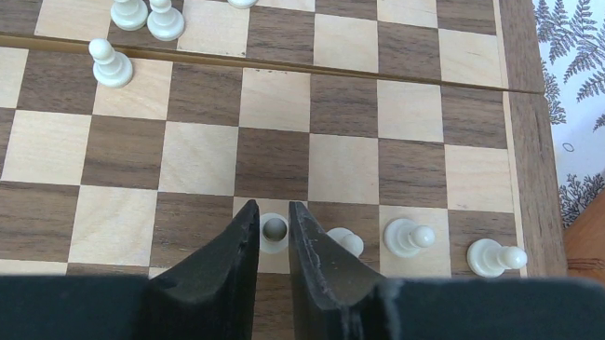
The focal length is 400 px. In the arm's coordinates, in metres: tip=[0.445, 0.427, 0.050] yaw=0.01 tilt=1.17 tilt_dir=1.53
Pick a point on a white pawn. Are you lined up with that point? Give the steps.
White pawn: pixel (167, 21)
Where the gripper would land if it went straight down: (271, 216)
Offset right in the picture ≈ -0.045 m
Offset up in the picture ≈ 0.081 m
Picture right, in the arm's axes = (cos(yaw), sin(yaw)) = (cos(0.01), sin(0.01)) = (1.000, 0.010)
Picture up, in the arm's axes = (-sin(yaw), cos(yaw)) = (-0.010, 1.000)
Move = offset right · picture right + offset up · picture up = -0.045 · (1.000, 0.010) + 0.081 · (-0.010, 1.000) = (-0.046, 0.081) m
New position = tip + move = (0.445, 0.427) + (-0.046, 0.081) = (0.399, 0.508) m
Length of the move = √((-0.046)² + 0.081²) = 0.093 m
Lined up (within 0.02 m)? 0.093 ≥ 0.02, so no
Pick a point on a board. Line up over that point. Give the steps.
Board: pixel (367, 13)
Where the gripper would land if it went straight down: (271, 216)
Offset right in the picture ≈ 0.047 m
Offset up in the picture ≈ 0.100 m
Picture right, in the arm's axes = (cos(yaw), sin(yaw)) = (cos(0.01), sin(0.01)) = (1.000, 0.010)
Picture up, in the arm's axes = (-sin(yaw), cos(yaw)) = (-0.010, 1.000)
Move = offset right · picture right + offset up · picture up = 0.047 · (1.000, 0.010) + 0.100 · (-0.010, 1.000) = (0.046, 0.100) m
New position = tip + move = (0.445, 0.427) + (0.046, 0.100) = (0.491, 0.527) m
Length of the move = √(0.046² + 0.100²) = 0.110 m
Lined up before moving (within 0.02 m)? 0.110 ≥ 0.02, so no
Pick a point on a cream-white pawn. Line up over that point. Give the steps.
Cream-white pawn: pixel (493, 257)
Where the gripper would land if it went straight down: (271, 216)
Offset right in the picture ≈ 0.089 m
Offset up in the picture ≈ -0.016 m
Picture right, in the arm's axes = (cos(yaw), sin(yaw)) = (cos(0.01), sin(0.01)) = (1.000, 0.010)
Picture up, in the arm's axes = (-sin(yaw), cos(yaw)) = (-0.010, 1.000)
Move = offset right · picture right + offset up · picture up = 0.089 · (1.000, 0.010) + (-0.016) · (-0.010, 1.000) = (0.089, -0.015) m
New position = tip + move = (0.445, 0.427) + (0.089, -0.015) = (0.534, 0.412) m
Length of the move = √(0.089² + (-0.015)²) = 0.090 m
Lined up before moving (within 0.02 m)? 0.090 ≥ 0.02, so no
